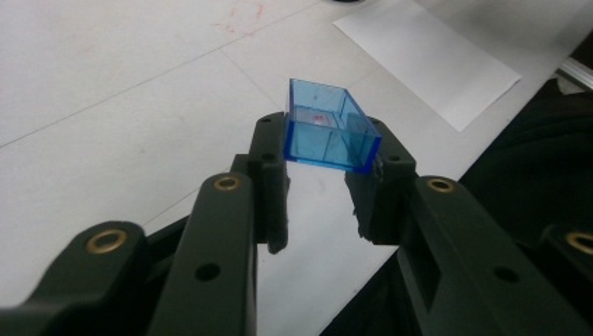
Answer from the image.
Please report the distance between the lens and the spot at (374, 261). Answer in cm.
18.2 cm.
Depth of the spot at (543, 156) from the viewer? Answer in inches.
9.1 in.
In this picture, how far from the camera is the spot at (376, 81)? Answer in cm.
25.3 cm.
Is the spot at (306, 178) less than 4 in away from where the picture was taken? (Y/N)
N.
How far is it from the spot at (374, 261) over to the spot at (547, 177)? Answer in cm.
15.4 cm.
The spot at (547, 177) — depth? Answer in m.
0.224 m.
